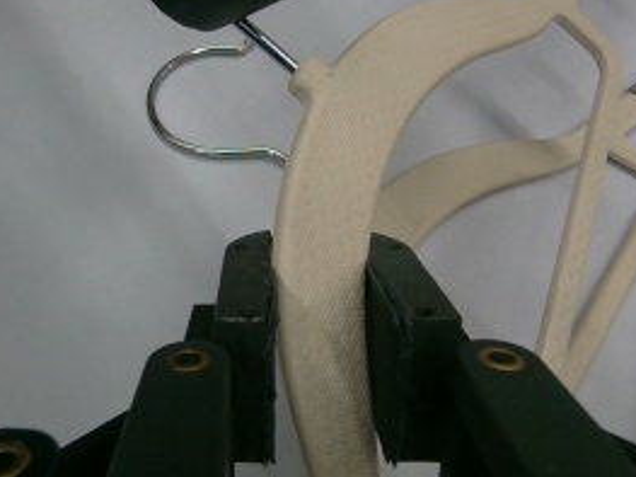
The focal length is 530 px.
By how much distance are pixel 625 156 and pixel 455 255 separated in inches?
2.75

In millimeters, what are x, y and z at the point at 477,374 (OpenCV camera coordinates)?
(19, 16, 65)

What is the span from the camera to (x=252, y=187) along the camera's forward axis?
153 mm

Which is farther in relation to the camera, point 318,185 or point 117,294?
point 117,294

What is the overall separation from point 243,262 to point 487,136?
0.384ft

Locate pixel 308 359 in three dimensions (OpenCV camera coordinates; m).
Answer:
(-0.002, 0.018, 0.080)

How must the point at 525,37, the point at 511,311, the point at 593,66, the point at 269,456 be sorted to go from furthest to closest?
the point at 593,66 → the point at 511,311 → the point at 525,37 → the point at 269,456

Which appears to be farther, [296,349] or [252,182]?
[252,182]

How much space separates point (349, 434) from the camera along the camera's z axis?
0.080 m

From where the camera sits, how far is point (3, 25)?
0.571 feet

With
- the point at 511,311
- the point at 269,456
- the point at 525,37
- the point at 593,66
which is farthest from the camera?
the point at 593,66

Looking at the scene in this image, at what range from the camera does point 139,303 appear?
131 millimetres

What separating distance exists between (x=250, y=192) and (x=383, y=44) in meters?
0.071

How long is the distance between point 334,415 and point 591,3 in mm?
207

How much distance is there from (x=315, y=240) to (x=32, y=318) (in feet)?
0.280

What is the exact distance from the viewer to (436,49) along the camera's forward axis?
0.098 meters

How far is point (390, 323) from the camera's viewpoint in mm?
74

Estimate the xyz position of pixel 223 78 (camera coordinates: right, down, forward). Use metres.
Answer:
(-0.032, -0.053, 0.173)

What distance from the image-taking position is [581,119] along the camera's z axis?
0.599 ft

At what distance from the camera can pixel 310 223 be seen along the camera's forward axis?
8.3 cm

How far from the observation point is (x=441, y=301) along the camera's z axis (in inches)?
2.91

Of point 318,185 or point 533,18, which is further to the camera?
point 533,18

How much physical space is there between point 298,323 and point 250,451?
20mm
